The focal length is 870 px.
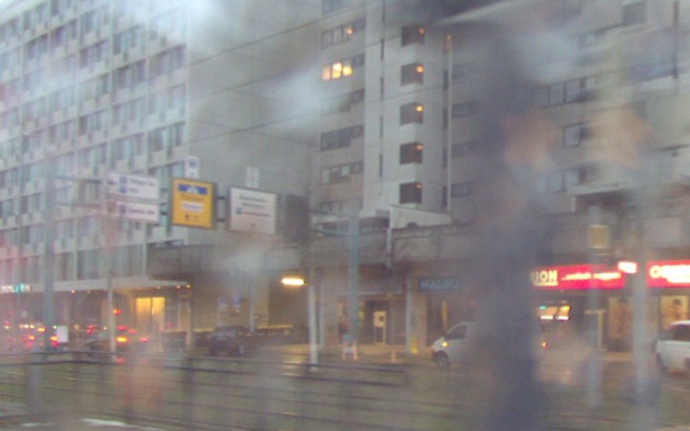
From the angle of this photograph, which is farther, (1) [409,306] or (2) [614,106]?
(1) [409,306]

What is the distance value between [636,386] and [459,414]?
465 centimetres

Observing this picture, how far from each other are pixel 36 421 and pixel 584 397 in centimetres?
1041

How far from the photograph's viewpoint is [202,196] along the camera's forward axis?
123ft

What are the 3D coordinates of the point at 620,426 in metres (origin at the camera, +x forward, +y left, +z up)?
(12.03, -3.97, -2.94)

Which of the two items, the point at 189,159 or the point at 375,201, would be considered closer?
the point at 189,159

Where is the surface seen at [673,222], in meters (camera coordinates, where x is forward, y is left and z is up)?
(34.98, -13.61, -0.23)

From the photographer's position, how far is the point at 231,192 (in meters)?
38.5

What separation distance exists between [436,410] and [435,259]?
30404 millimetres

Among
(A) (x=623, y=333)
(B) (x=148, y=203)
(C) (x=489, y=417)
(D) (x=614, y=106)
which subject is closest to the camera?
(D) (x=614, y=106)

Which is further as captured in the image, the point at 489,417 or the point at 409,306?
the point at 409,306

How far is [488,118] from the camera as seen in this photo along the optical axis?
2.20m

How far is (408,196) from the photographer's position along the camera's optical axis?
204ft

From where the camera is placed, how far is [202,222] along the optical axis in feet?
123

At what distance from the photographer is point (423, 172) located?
204 ft

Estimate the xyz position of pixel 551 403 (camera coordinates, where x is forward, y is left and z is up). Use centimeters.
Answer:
(1604, -393, -345)

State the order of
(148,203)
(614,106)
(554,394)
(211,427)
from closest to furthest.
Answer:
(614,106)
(211,427)
(554,394)
(148,203)

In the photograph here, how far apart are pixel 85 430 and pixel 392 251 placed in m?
36.2

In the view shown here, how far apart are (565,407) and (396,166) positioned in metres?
48.3

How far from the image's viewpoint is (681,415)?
1371 cm

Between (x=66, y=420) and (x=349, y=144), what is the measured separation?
58694 millimetres

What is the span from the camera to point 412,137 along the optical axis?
62.2m

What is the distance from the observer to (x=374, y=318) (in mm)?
59539
